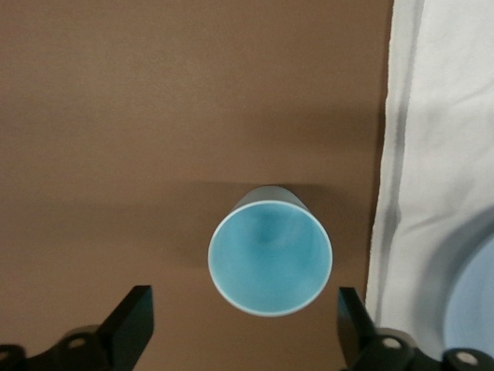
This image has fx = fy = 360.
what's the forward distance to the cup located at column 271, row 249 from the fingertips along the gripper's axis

139 mm

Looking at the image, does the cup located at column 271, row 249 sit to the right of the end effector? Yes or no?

yes

